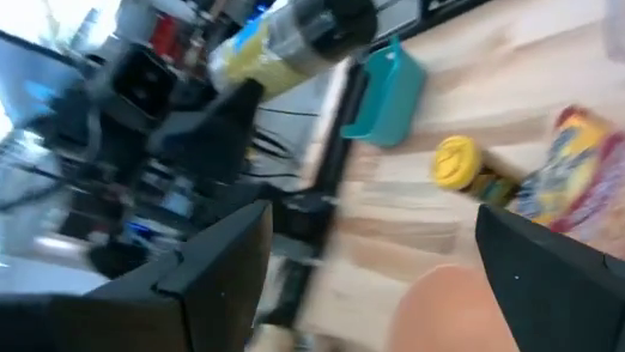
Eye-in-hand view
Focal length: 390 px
the bowl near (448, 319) side relative to gripper (left/right) ... right
side offset from the gripper to the jar (centimeters) ... left 3.4
the jar vertical displacement from fingertip boresight, wrist camera (centimeters) ... up 4.4
jaw tips to the bowl forward along the approach axis (centimeters) ... 18.8
